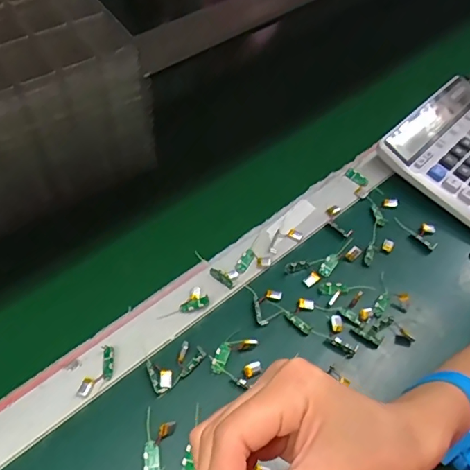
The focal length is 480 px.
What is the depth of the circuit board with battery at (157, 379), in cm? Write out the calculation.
Edge pixels: (149, 359), (160, 395)
True span ≈ 3.3 cm
Span in the image = √((160 - 149)² + (395 - 359)²) = 38 px
Depth = focal length × true span / span in the image = 480 × 3.3 / 38 = 41.7 cm
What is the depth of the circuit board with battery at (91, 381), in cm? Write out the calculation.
Edge pixels: (113, 347), (82, 398)
True span ≈ 5.2 cm
Span in the image = √((113 - 82)² + (398 - 347)²) = 60 px
Depth = focal length × true span / span in the image = 480 × 5.2 / 60 = 41.6 cm
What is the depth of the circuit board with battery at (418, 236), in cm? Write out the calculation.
Edge pixels: (394, 219), (436, 246)
True span ≈ 5.5 cm
Span in the image = √((436 - 394)² + (246 - 219)²) = 50 px
Depth = focal length × true span / span in the image = 480 × 5.5 / 50 = 52.8 cm
